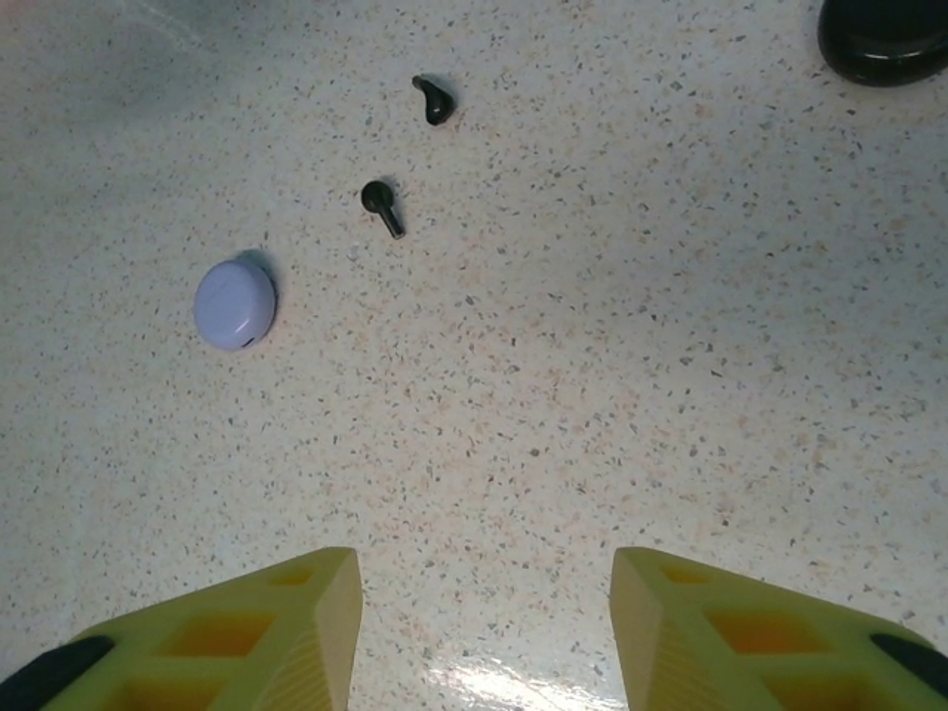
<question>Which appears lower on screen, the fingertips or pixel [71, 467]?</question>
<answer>the fingertips</answer>
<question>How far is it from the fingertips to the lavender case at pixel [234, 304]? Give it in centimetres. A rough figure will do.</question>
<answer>25 centimetres</answer>
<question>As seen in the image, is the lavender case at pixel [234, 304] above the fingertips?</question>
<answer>yes</answer>
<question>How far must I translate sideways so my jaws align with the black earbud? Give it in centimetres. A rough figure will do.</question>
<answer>left 5 centimetres</answer>
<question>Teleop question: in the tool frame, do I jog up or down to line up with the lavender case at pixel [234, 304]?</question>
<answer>down</answer>
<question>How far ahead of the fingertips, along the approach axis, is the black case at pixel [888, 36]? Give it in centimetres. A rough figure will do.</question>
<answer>15 centimetres</answer>
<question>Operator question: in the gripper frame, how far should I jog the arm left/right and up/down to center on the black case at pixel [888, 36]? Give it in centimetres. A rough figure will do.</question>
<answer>right 13 centimetres and up 8 centimetres</answer>
